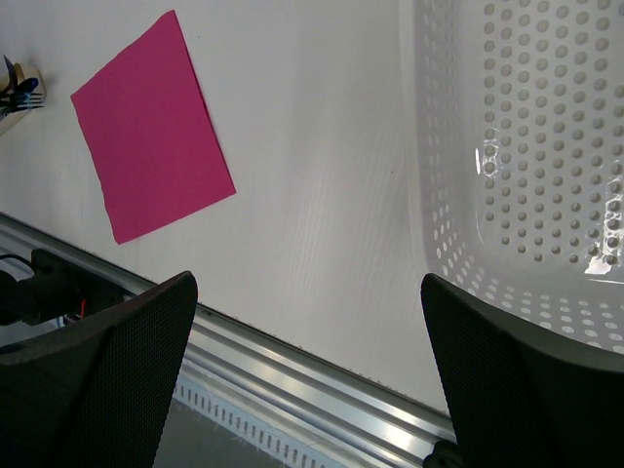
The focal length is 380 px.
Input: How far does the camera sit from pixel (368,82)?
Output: Approximately 31 cm
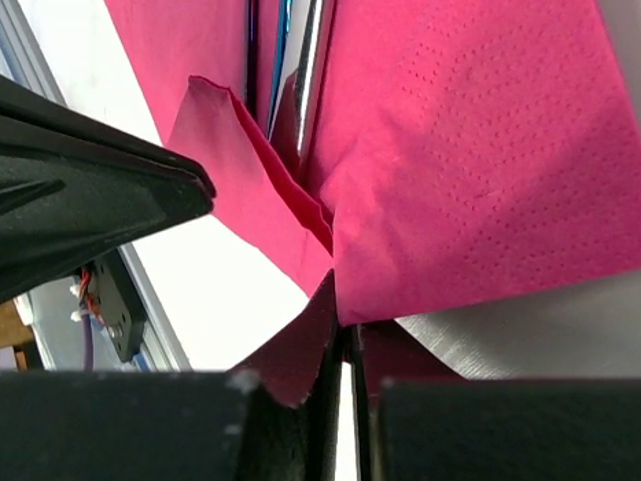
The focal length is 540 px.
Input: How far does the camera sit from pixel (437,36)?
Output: Approximately 10 cm
